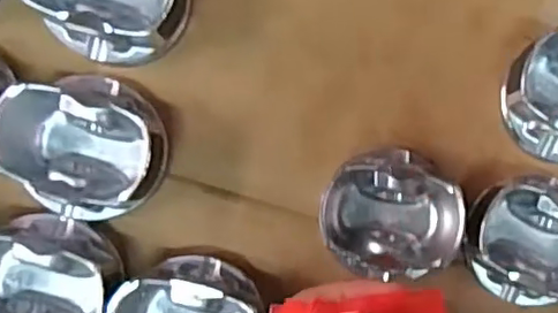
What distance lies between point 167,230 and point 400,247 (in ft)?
0.411

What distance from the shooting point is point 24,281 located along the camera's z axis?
36.1cm

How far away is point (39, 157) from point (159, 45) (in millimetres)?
82

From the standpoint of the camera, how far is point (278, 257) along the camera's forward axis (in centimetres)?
36.0

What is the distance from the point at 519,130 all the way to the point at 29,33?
26.7 cm

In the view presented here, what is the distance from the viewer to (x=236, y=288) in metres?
0.342

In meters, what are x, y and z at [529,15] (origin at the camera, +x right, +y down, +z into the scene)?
(0.140, -0.080, 0.363)

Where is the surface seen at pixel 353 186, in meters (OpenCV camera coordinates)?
(0.040, 0.016, 0.352)

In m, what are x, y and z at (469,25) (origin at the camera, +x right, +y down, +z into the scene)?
(0.105, -0.073, 0.363)

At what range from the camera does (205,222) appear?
1.194 ft

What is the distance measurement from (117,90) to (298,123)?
9.1 cm

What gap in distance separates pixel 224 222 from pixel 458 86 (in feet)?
0.485

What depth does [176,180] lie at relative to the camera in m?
0.365

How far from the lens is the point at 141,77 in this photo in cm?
36.9

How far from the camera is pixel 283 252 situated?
0.360 m

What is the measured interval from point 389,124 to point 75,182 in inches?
6.30

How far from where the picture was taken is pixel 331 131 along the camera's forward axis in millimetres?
363

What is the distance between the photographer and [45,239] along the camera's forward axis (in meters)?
0.339
